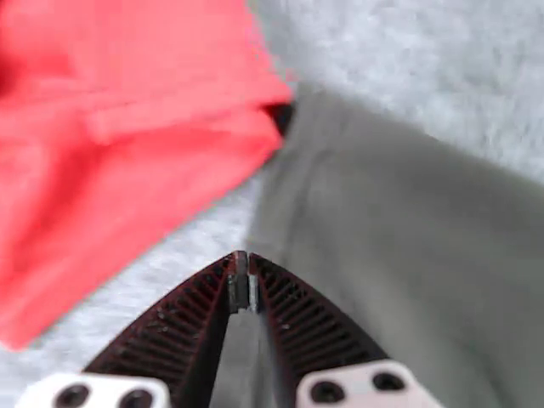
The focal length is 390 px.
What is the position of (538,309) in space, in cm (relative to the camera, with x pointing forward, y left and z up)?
(17.5, -12.5, -5.0)

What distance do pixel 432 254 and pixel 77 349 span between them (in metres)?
0.160

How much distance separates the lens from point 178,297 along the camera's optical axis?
10.3 cm

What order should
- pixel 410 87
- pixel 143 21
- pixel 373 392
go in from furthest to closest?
pixel 410 87 → pixel 143 21 → pixel 373 392

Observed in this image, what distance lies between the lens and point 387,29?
14.8 cm

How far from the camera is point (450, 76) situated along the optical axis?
153 mm

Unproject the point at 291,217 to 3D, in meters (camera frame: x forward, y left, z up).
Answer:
(0.161, -0.012, -0.008)

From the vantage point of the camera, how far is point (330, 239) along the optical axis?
164mm

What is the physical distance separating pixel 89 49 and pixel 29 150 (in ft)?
0.135

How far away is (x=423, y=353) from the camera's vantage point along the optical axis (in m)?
0.175

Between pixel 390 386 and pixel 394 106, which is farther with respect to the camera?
pixel 394 106

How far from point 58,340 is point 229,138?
0.395 ft

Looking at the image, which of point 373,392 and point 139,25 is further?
point 139,25

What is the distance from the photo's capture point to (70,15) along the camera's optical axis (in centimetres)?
12.1

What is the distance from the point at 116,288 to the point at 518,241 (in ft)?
0.570

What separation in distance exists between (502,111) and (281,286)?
0.118 m

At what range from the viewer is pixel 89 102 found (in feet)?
0.407

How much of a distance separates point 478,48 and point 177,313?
14.7 cm

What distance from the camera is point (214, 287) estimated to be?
11.3 cm

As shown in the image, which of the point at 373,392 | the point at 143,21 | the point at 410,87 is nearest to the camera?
the point at 373,392

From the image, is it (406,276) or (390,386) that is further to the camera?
(406,276)

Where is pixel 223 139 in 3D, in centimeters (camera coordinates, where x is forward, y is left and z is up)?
(13.2, 1.3, 2.0)

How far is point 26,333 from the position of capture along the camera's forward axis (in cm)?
16.3
